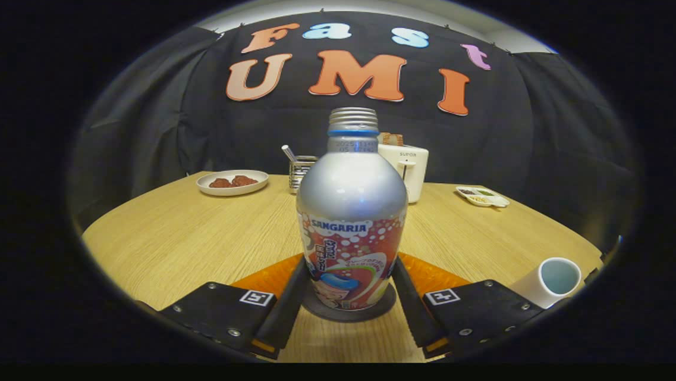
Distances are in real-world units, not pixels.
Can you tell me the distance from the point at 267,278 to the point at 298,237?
0.17 m

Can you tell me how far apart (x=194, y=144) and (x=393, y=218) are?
0.91m

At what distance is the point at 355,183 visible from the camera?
0.09 metres

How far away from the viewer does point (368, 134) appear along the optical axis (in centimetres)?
9.9

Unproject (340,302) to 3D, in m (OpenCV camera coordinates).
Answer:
(0.001, 0.095, 0.121)

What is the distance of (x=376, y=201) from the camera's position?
0.09 meters

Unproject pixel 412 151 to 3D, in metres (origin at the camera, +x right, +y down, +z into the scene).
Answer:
(0.159, -0.095, 0.385)

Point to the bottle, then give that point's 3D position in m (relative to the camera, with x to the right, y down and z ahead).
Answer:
(351, 216), at (0.006, 0.014, 0.091)

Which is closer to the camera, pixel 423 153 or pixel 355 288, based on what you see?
pixel 355 288

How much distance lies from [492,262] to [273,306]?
0.30 m

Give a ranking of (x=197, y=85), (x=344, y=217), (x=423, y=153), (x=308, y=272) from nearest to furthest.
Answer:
(x=344, y=217) < (x=308, y=272) < (x=423, y=153) < (x=197, y=85)

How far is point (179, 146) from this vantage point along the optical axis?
63.9cm

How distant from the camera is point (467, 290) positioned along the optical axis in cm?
6.8

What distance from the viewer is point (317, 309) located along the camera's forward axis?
0.440 ft

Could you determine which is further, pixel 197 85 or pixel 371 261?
pixel 197 85

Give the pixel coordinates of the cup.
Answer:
(549, 281)

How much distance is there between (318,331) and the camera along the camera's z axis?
11.8 centimetres

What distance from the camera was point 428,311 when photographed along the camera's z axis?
6.4cm

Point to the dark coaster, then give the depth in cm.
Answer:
(349, 317), 12.7 cm

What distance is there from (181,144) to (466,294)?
3.269 feet
